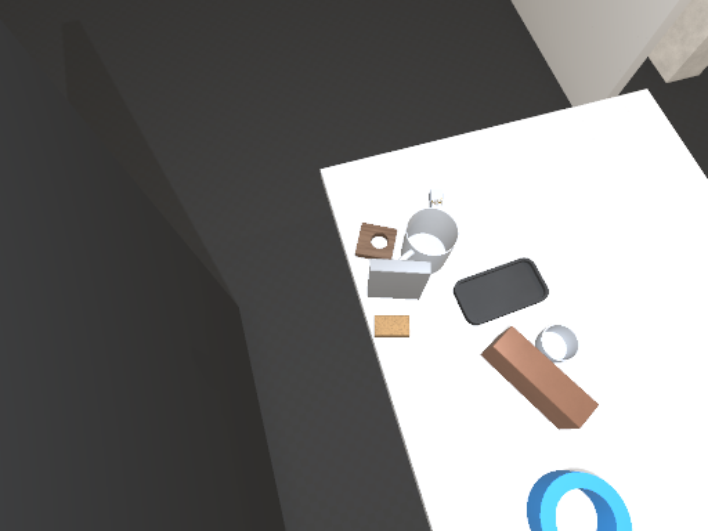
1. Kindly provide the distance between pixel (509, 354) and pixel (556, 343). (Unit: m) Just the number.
0.120
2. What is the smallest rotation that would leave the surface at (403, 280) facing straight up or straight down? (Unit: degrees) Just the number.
90
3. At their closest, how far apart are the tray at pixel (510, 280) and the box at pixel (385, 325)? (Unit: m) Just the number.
0.084
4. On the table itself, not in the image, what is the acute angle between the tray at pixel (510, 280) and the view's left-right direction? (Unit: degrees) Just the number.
20
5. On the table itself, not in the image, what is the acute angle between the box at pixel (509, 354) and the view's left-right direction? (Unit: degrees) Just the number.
46
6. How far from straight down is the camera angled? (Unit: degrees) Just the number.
21
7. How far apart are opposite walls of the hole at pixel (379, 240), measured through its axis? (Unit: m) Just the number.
0.028
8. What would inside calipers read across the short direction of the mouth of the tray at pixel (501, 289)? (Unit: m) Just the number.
0.066
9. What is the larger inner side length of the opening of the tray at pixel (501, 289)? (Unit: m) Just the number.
0.131
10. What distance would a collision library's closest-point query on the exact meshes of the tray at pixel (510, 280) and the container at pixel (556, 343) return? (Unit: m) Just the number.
0.042
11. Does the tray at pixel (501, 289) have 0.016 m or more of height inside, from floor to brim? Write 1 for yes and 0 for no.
0
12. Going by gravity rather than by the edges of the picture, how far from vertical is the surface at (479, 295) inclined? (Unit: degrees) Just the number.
90
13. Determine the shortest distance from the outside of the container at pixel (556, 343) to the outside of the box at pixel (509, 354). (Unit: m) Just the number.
0.018
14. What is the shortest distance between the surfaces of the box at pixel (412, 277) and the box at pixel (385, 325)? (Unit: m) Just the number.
0.031
